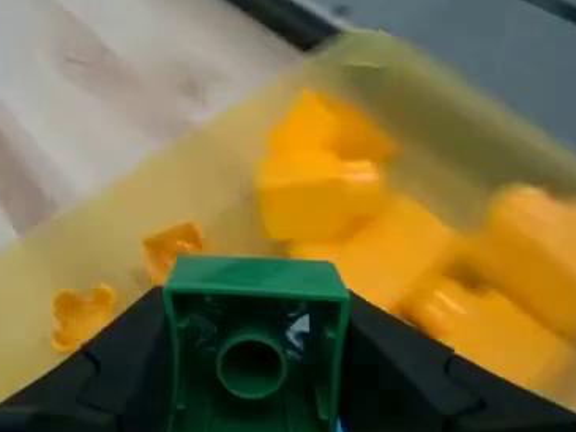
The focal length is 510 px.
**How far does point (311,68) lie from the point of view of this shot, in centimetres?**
28

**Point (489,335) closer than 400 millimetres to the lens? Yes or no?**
yes

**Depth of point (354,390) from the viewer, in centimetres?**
9

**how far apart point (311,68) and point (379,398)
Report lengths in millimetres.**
225

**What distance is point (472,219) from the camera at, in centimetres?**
30

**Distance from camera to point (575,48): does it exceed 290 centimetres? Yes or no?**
no

